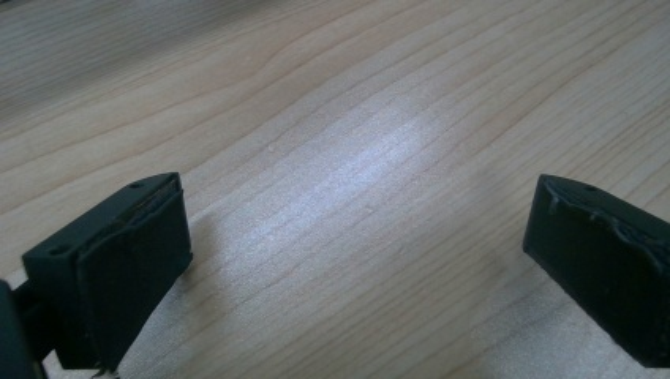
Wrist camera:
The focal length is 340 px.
From where the picture was taken, the spot at pixel <146, 332> is about 3.6 inches away.
Between the spot at pixel <193, 30> and the spot at pixel <560, 215>, the one more in the foreground is the spot at pixel <560, 215>.
From where the picture was taken, the spot at pixel <259, 133> is about 4.6 inches away.
Seen from the camera, the spot at pixel <269, 237> lies at a depth of 4.1 inches.
